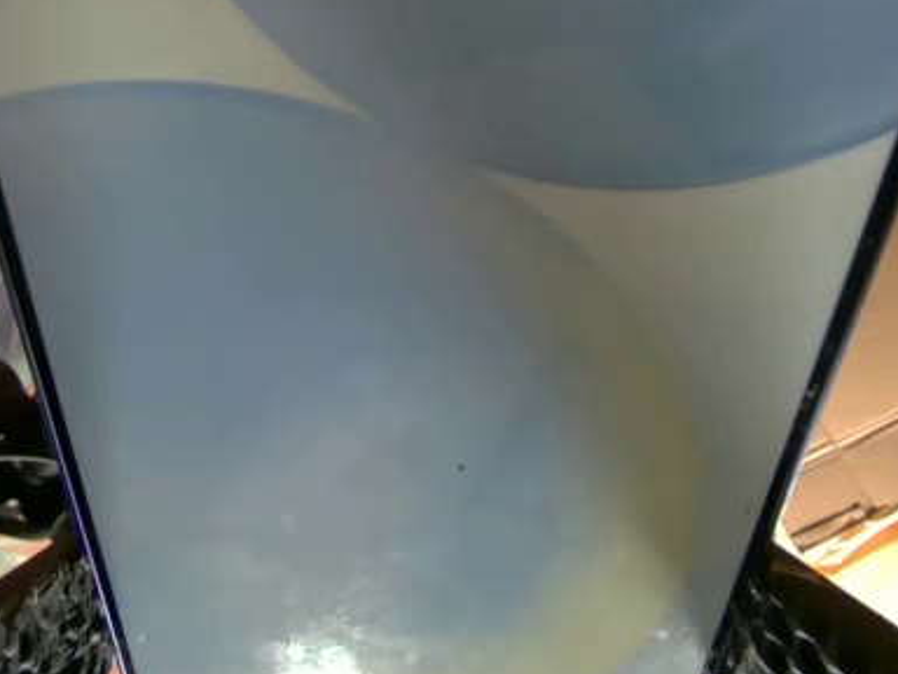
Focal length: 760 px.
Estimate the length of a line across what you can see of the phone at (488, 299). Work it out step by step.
Real size: about 7.6 cm
Opposite edges: (15, 299), (859, 299)
Apparent size = 859 - 15 = 844 px
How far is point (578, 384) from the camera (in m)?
0.07
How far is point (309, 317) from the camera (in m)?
0.07
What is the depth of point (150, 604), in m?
0.09
